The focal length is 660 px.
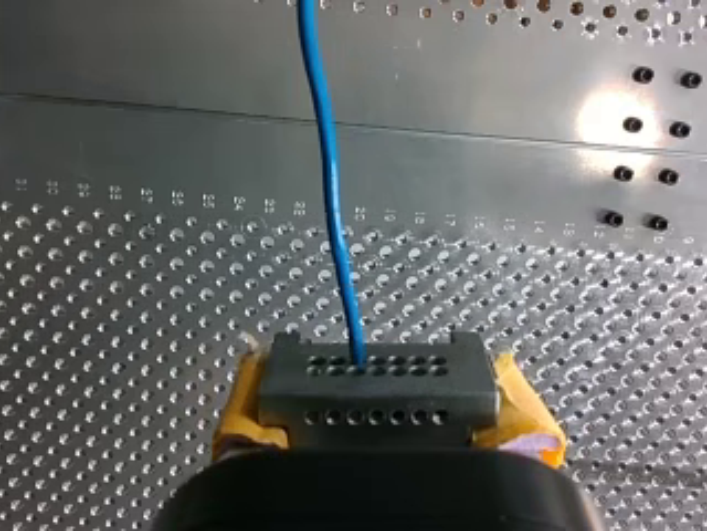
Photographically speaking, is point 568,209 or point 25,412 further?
point 25,412

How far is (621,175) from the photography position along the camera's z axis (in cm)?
42.6

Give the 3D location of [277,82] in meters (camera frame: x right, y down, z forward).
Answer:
(-0.047, -0.113, 0.419)

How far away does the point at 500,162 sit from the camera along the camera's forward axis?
0.430 metres

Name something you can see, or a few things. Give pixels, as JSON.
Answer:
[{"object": "cable", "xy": [330, 200]}]

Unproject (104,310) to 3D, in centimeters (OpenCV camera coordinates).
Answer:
(-17.1, 3.1, 46.2)

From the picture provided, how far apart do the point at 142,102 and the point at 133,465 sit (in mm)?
262

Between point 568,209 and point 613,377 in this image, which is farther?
point 613,377

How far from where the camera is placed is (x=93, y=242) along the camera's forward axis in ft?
1.472

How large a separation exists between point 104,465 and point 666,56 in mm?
475

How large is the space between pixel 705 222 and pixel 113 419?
433mm

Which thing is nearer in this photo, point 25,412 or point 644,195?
point 644,195

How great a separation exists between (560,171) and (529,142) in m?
0.028

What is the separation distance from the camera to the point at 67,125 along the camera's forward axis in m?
0.428

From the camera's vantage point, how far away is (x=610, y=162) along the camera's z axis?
42.9 cm

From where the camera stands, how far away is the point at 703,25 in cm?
40.7

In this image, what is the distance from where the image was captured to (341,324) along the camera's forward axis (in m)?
0.463

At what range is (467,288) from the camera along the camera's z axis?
457 millimetres
